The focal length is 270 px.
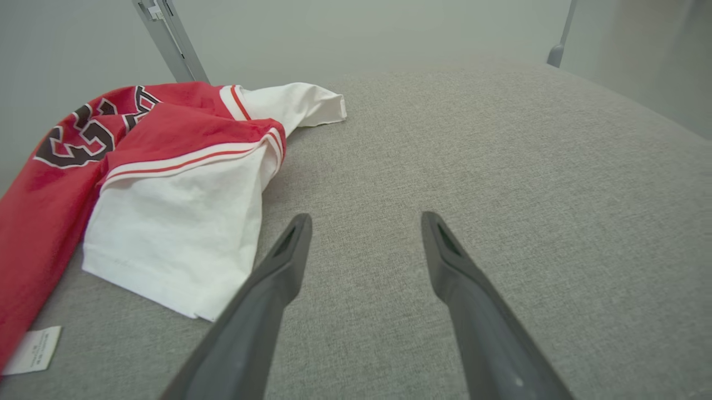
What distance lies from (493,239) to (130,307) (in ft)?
0.777

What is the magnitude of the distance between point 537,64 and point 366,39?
434 mm

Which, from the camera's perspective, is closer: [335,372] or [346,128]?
[335,372]

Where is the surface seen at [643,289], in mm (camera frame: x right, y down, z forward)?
(166, 52, 149)

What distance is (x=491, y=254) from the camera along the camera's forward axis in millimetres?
170

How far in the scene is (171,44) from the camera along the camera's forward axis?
1.996 ft

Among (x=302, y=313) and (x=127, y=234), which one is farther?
(x=127, y=234)

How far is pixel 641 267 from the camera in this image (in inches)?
6.16

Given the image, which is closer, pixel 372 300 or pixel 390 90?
pixel 372 300

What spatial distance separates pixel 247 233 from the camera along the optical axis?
17.7 cm

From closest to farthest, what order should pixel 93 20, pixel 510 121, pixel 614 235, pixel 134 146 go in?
pixel 614 235 → pixel 134 146 → pixel 510 121 → pixel 93 20

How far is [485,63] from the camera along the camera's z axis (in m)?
0.389

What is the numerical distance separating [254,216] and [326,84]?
0.279 meters

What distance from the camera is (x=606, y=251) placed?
16.4 centimetres

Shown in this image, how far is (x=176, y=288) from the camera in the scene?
0.171 m

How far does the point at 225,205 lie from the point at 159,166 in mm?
67

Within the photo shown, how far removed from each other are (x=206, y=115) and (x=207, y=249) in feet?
0.344

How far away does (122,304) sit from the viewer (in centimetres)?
17.2

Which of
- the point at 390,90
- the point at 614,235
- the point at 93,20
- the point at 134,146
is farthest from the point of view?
the point at 93,20

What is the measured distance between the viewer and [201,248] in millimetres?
181

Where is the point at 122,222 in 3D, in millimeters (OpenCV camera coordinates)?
(-165, 17, 190)

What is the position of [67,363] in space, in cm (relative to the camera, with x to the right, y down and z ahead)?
(-17.1, 9.8, 15.2)

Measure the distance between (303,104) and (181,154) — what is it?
120mm
